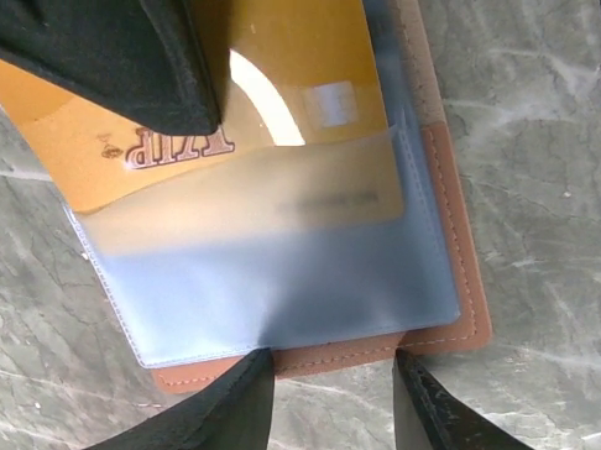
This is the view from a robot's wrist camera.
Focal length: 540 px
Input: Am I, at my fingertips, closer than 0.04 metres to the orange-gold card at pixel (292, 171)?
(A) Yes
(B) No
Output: B
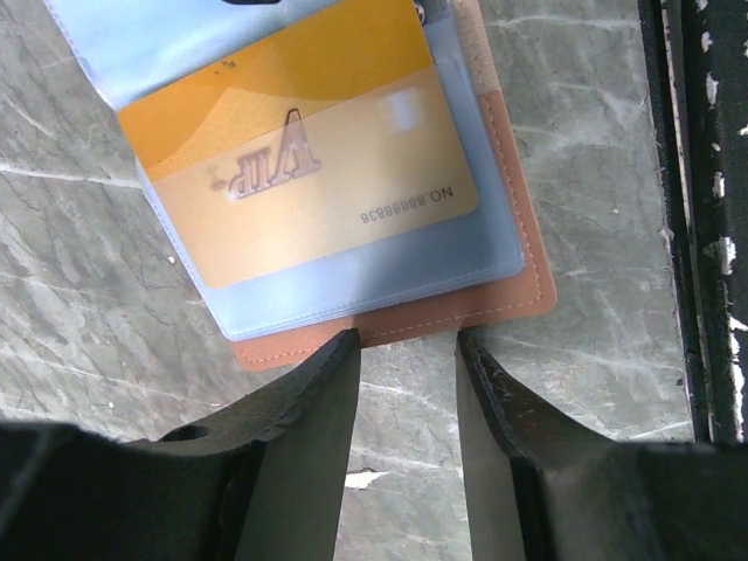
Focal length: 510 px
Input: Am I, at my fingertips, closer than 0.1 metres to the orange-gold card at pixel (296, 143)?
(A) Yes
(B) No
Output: A
